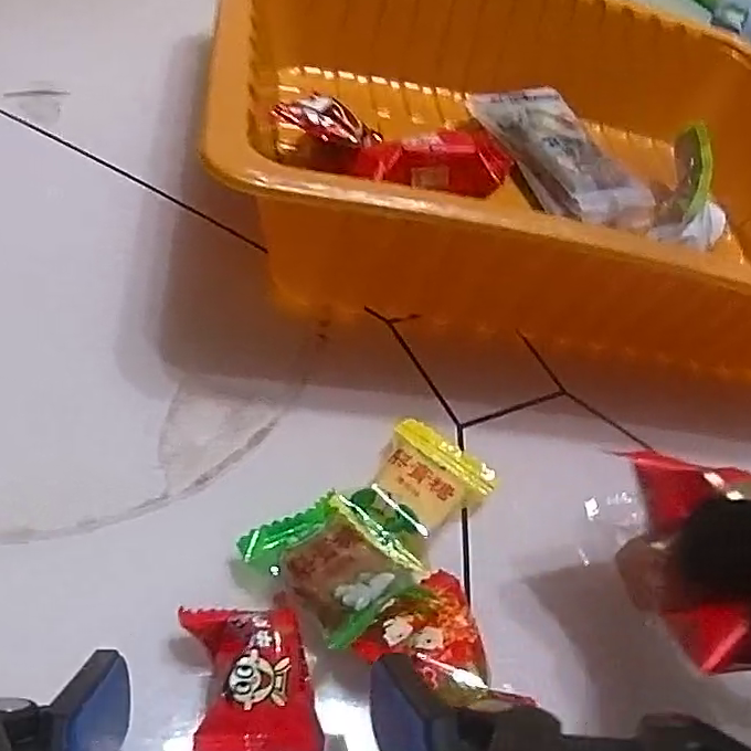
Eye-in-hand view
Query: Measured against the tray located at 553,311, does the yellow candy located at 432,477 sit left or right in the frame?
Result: Left
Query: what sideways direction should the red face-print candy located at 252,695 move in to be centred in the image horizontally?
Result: Right
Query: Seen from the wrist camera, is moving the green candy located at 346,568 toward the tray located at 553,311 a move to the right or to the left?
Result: Right
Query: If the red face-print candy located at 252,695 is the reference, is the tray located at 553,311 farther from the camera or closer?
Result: Farther
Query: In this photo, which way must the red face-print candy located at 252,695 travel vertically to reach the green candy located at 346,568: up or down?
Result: Up
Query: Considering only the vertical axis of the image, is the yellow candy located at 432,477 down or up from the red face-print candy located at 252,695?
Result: Up
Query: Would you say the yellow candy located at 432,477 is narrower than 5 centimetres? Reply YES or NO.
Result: YES
